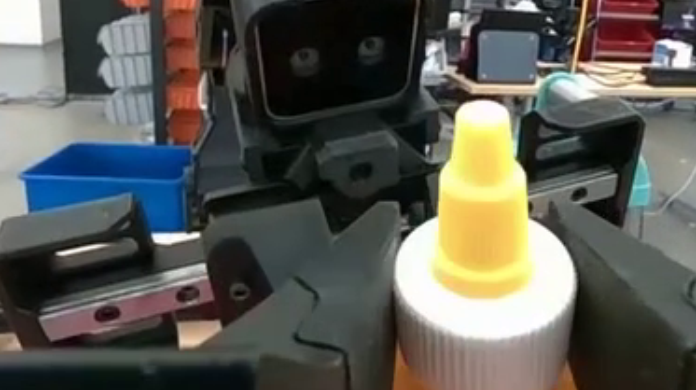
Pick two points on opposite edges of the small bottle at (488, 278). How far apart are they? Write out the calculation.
True span ≈ 2.6 cm
Edge pixels: (396, 278), (575, 278)
Span in pixels = 575 − 396 = 179 px
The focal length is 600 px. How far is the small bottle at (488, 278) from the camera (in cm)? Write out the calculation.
Depth = focal length × true span / span in pixels = 600 × 2.6 / 179 = 8.7 cm
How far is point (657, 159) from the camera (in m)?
3.808
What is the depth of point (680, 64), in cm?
255.9
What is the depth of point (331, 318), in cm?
6.4
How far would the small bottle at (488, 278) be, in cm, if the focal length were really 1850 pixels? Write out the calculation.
Depth = focal length × true span / span in pixels = 1850 × 2.6 / 179 = 26.9 cm
